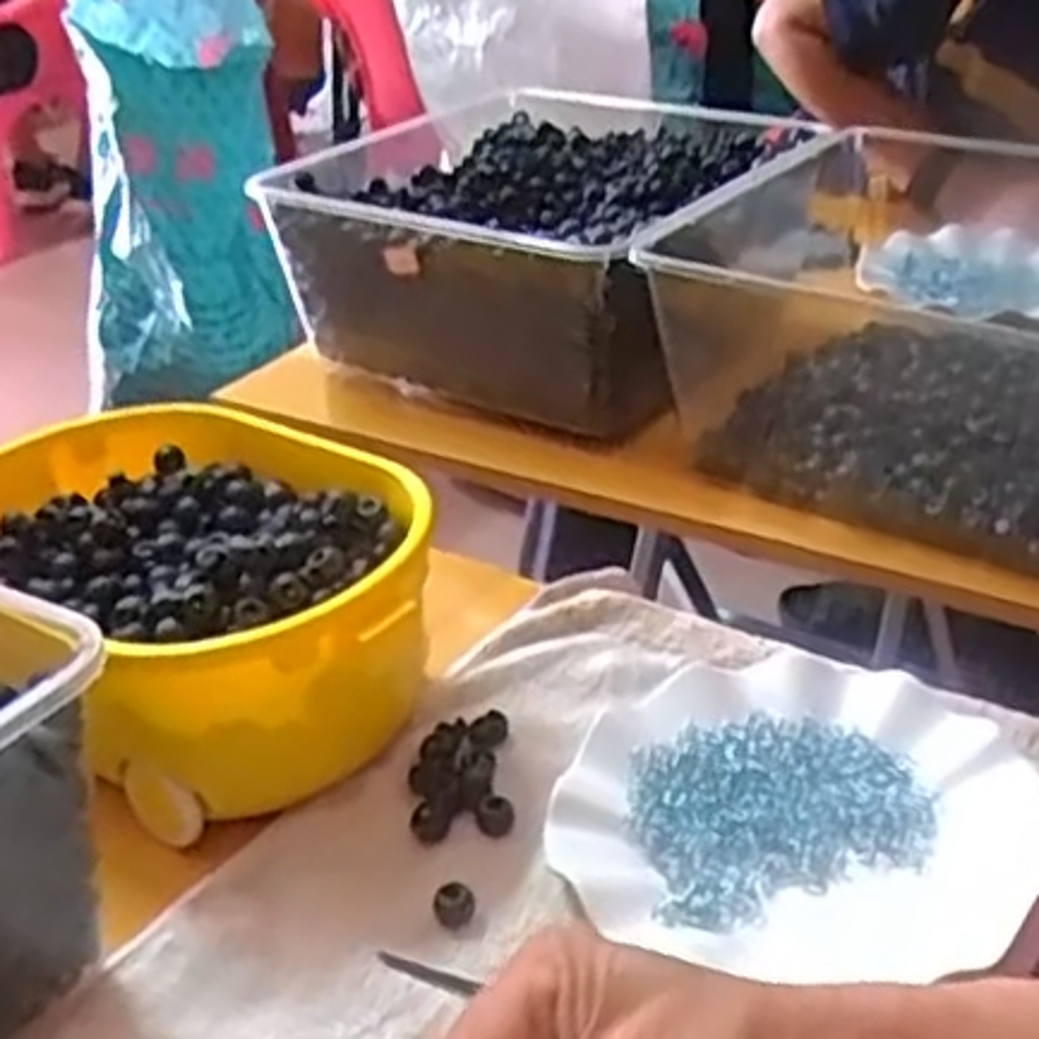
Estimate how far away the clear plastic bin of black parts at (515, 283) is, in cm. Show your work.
Opposite edges: (256, 198), (789, 131)
Physical size ≈ 37.7 cm
Apparent size = √((789 - 256)² + (198 - 131)²) = 537 px
Focal length ≈ 1370 px
Distance from the camera = focal length · physical size / apparent size = 1370 · 37.7 / 537 = 96.2 cm
